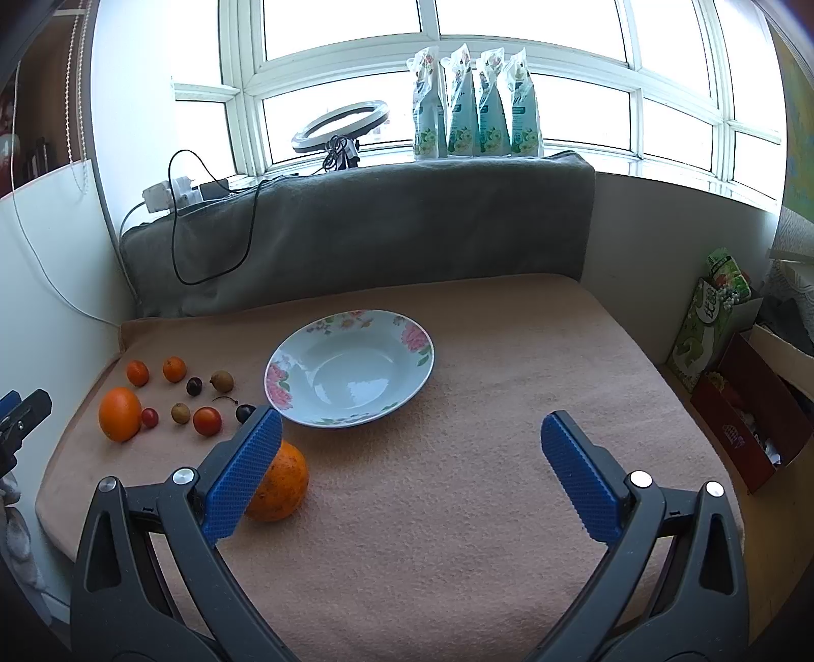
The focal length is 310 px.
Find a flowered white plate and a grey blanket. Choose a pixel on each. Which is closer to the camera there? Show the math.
Flowered white plate: at (349, 368), depth: about 34.1 cm
Grey blanket: at (428, 221), depth: about 40.7 cm
Compare the depths: 34.1 < 40.7
Closer: flowered white plate
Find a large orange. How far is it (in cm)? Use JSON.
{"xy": [284, 486], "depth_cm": 18.8}
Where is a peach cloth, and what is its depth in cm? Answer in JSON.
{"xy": [436, 539], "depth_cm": 18.0}
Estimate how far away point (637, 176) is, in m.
0.366
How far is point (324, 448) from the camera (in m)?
0.257
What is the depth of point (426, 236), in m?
0.418
